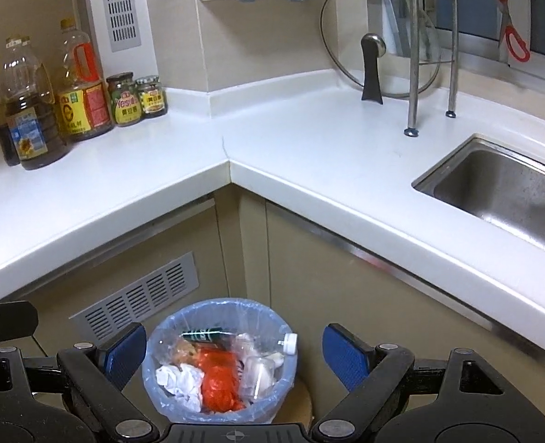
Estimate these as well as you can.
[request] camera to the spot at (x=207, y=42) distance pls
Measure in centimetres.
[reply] 63cm
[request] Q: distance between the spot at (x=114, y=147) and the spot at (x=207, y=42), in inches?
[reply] 11in
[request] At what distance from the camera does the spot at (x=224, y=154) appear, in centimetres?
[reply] 54cm
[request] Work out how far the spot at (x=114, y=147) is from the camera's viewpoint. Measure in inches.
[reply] 24in
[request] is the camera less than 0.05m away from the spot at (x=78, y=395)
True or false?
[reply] False
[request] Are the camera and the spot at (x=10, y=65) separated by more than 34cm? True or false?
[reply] True
